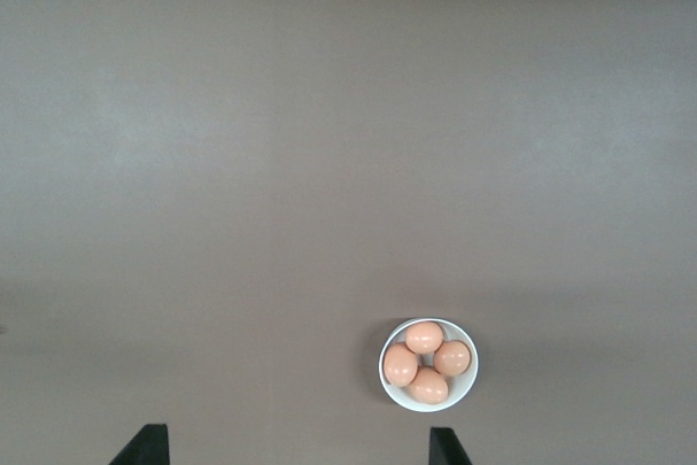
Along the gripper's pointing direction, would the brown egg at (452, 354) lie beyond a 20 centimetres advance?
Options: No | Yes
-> Yes
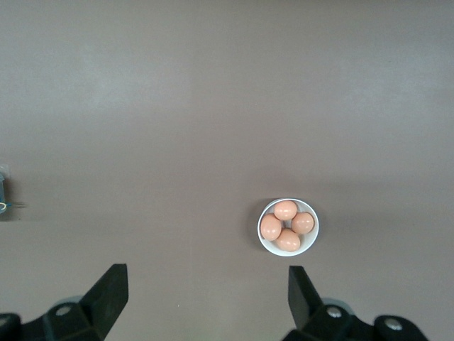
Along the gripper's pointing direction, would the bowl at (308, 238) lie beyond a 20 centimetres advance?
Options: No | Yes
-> Yes
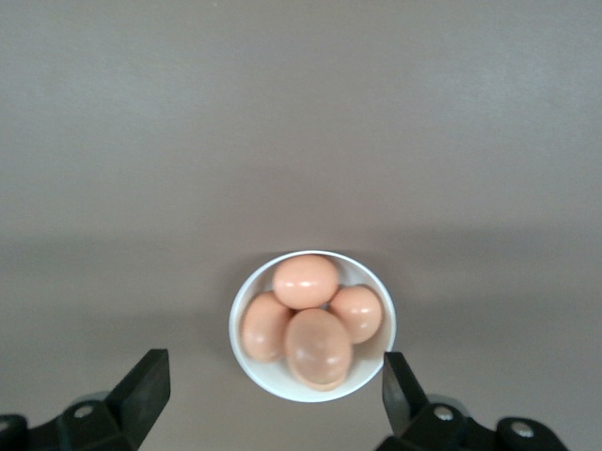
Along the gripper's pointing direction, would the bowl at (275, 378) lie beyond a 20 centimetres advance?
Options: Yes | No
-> No
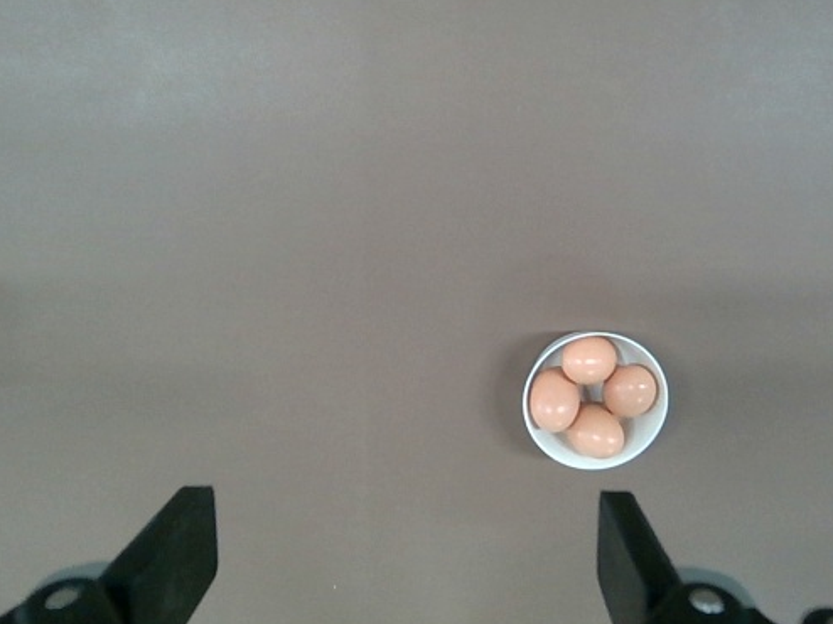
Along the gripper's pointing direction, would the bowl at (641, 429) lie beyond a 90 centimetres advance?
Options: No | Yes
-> No
